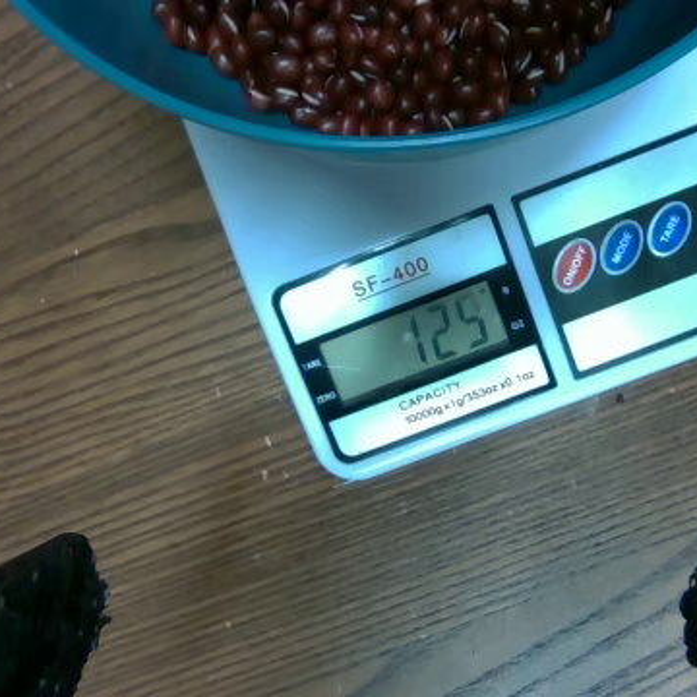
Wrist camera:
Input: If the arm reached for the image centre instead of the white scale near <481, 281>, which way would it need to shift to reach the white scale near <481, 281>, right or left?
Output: right
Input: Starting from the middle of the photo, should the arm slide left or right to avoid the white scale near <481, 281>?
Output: left
